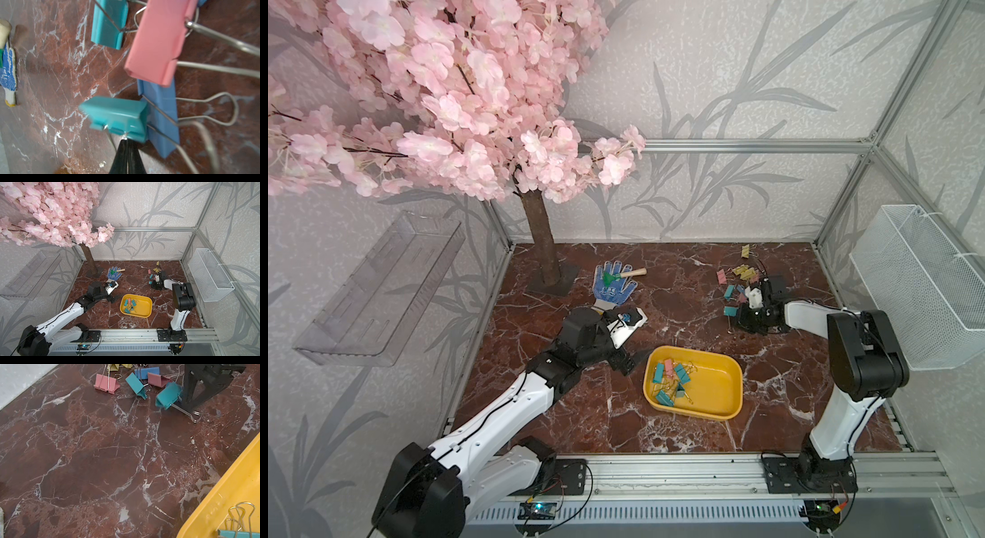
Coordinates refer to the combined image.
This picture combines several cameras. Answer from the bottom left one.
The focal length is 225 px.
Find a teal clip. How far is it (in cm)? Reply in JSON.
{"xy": [168, 395], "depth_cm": 39.5}
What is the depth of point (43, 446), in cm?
39.9
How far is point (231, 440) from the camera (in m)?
0.358
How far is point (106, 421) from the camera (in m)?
0.417
